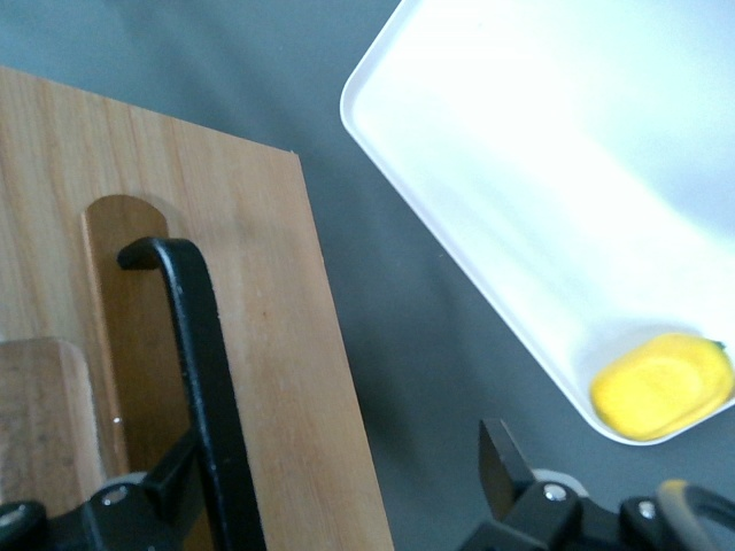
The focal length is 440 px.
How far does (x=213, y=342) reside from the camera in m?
0.128

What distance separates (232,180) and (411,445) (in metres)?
0.291

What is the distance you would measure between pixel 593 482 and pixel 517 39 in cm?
32.5

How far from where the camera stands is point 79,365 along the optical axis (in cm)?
13.9

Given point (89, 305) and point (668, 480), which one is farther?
point (668, 480)

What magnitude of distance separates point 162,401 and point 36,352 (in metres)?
0.040

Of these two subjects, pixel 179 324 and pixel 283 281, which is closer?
pixel 179 324

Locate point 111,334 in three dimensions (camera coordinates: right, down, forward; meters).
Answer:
(-0.087, 0.019, 0.146)

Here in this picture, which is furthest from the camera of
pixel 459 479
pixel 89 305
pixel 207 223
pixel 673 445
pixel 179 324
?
pixel 459 479

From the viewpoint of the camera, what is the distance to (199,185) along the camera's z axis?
0.641 feet

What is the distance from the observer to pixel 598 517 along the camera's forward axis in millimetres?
94

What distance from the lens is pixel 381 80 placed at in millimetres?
393

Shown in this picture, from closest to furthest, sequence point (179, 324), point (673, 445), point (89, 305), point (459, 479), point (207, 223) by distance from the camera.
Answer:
point (179, 324) → point (89, 305) → point (207, 223) → point (673, 445) → point (459, 479)

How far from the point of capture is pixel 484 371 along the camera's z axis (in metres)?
0.355

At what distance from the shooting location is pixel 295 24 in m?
0.447

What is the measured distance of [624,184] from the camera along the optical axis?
0.290m

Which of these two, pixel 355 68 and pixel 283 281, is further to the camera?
pixel 355 68

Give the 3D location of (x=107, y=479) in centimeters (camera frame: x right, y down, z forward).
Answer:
(-8.2, 6.3, 13.5)

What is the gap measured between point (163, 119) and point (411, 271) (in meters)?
0.243

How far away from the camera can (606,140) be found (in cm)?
29.4

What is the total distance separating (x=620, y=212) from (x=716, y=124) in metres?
0.070

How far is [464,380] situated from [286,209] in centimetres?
21.8

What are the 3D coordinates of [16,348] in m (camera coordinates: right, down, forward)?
(-0.106, 0.021, 0.130)
